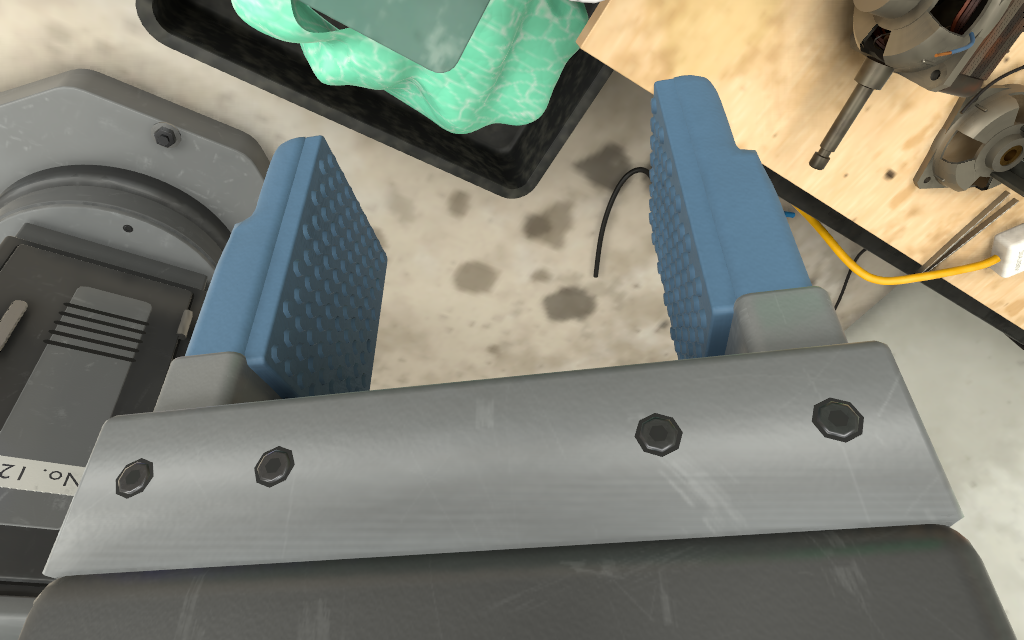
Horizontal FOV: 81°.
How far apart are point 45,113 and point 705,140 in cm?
65.7

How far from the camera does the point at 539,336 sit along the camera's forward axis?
923mm

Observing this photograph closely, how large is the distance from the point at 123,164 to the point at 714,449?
2.236 ft

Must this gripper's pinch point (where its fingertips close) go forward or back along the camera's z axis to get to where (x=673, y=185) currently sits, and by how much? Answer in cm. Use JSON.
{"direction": "back", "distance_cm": 2.9}

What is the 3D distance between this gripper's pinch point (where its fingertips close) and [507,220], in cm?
65.0

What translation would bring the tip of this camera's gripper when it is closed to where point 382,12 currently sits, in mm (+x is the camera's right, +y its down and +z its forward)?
(-45, -83, 92)

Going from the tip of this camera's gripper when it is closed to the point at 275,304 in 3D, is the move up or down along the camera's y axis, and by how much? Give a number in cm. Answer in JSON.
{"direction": "down", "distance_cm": 2.7}

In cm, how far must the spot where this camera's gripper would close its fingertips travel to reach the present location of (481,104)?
45.7

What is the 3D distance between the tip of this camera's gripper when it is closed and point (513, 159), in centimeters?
57.7

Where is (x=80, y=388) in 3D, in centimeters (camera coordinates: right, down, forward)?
(-32.2, 5.1, 44.7)

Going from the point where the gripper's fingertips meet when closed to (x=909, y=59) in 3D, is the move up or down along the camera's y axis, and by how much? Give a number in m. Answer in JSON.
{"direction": "up", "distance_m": 0.100}

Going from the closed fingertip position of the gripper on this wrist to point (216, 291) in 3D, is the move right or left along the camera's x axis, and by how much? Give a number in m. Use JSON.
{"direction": "left", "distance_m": 0.045}

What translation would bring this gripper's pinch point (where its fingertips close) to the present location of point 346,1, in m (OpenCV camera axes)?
(-0.057, -0.085, 0.088)

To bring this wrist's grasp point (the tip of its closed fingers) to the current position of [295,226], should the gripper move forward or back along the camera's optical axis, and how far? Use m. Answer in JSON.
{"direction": "back", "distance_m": 0.025}

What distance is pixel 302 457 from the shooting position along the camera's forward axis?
6.9 centimetres

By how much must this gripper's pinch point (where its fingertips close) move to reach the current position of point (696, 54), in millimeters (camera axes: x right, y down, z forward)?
(106, -120, 209)

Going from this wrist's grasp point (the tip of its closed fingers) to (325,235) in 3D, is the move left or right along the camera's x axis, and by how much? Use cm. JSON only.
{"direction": "left", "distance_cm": 3.2}

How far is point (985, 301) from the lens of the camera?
0.54m

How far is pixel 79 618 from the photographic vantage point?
2.43 inches

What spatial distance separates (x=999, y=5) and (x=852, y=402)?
31.9cm
